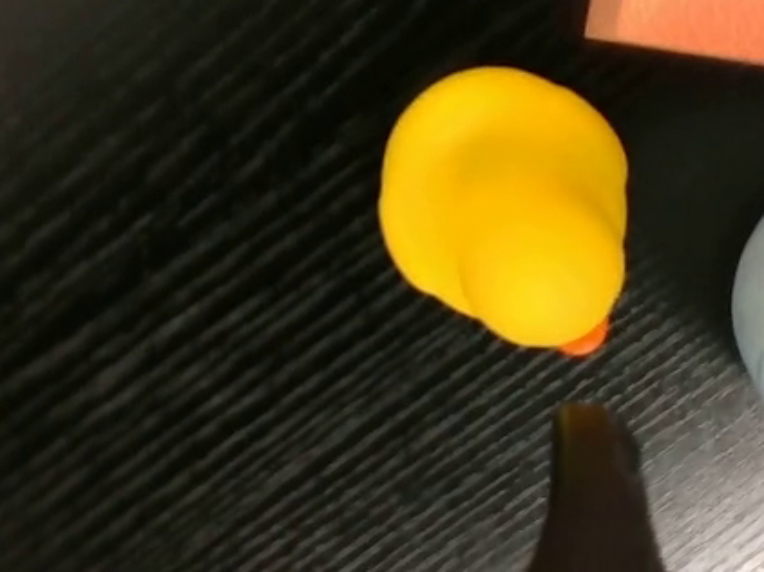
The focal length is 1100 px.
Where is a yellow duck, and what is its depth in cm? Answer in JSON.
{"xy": [504, 205], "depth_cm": 18.4}
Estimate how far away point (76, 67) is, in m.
0.23
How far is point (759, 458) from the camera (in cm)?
23.7
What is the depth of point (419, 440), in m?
0.23
